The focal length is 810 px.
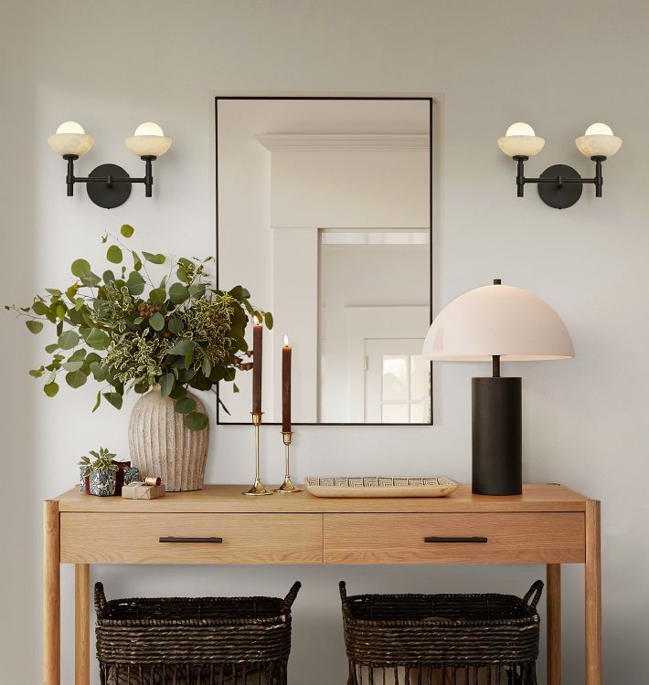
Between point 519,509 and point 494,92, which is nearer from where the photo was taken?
point 519,509

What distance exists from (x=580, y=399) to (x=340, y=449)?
30.4 inches

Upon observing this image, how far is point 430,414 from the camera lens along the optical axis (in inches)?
99.5

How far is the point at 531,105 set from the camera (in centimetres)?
256

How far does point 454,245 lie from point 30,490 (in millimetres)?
1532

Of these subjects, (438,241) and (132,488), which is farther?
(438,241)

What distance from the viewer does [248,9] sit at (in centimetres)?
256

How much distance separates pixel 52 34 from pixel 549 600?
2.33 m

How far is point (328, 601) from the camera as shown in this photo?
98.7 inches

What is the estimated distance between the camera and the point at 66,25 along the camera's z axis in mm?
2551

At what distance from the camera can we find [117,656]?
2.02 m

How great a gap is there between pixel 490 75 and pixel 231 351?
1201mm

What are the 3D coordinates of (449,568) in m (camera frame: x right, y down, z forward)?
(0.39, 0.71, 2.53)

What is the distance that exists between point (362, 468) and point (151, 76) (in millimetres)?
1407

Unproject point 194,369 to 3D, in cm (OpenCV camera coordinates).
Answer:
(-37, 8, 228)

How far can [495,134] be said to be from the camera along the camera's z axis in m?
2.56

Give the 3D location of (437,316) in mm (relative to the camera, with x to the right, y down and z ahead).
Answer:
(331, -76, 2361)

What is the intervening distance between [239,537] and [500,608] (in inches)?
31.5

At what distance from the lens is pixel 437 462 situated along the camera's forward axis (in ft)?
8.30

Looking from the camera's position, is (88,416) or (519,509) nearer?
(519,509)

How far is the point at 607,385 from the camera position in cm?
254
